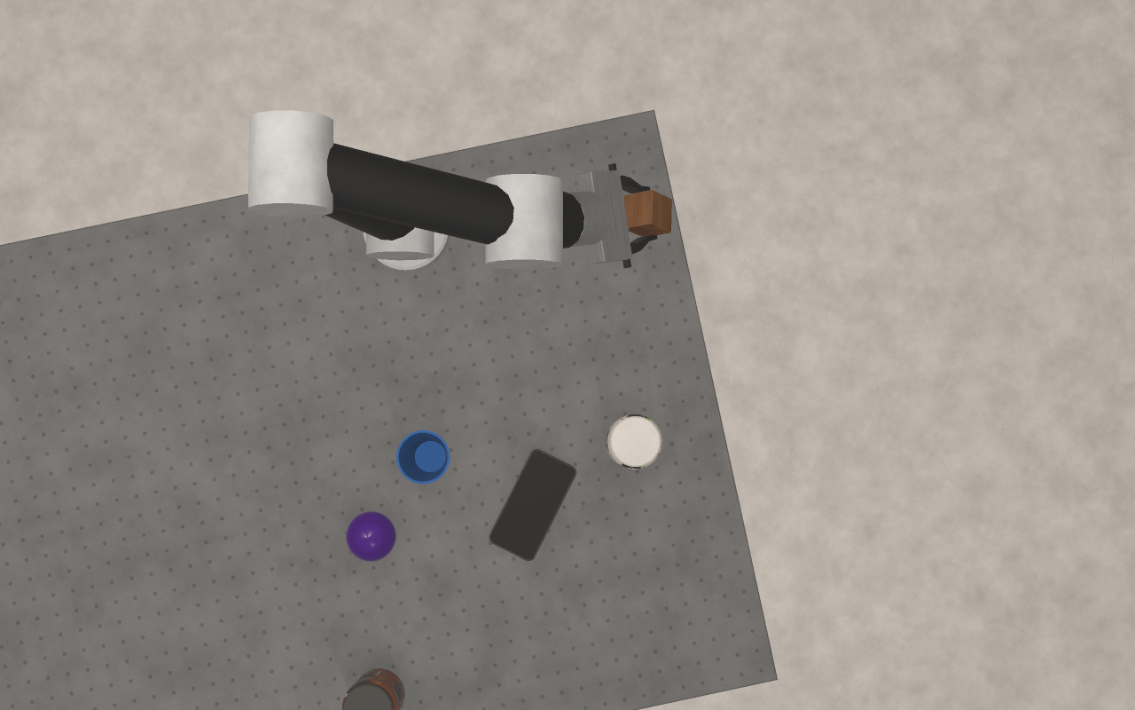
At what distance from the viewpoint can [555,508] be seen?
193.7 cm

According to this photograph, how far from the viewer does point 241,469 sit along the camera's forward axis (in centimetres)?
194.7

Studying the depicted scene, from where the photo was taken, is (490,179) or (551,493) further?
(551,493)

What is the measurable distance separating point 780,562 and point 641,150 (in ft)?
3.272

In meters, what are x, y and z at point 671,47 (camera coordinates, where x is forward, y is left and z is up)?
(2.719, -0.198, 0.583)

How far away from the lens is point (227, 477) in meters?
1.946

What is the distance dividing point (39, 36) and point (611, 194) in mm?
1484

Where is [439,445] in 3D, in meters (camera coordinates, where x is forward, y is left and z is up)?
(1.946, 0.174, -0.122)

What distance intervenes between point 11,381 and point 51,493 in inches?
6.46

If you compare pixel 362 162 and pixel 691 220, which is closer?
pixel 362 162

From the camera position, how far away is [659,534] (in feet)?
6.376

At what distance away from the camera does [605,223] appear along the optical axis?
1705mm

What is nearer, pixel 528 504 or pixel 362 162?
pixel 362 162

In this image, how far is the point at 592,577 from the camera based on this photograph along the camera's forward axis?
1939 mm

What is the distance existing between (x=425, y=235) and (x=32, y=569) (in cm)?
70.5

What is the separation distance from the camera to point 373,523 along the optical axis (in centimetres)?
188.3

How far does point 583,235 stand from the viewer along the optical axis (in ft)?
5.516
